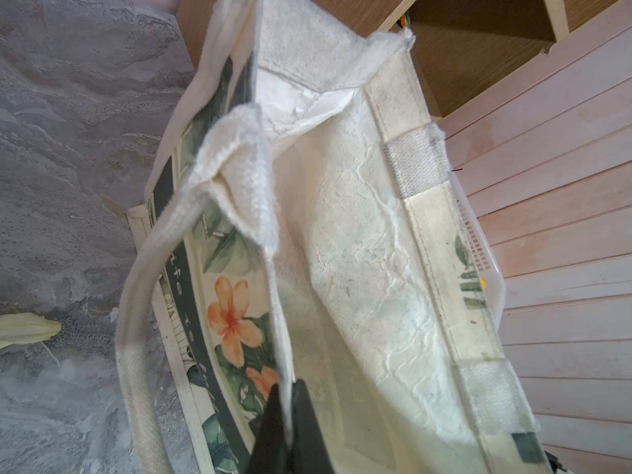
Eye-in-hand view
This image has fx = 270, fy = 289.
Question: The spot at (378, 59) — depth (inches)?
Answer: 6.2 in or so.

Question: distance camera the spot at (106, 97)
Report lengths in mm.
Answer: Roughly 281 mm.

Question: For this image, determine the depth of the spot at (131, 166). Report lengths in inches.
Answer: About 10.9 in from the camera.

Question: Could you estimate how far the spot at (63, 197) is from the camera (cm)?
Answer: Somewhere near 22.7 cm.

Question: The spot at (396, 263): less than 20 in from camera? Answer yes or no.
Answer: Yes

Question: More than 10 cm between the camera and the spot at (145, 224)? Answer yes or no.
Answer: Yes

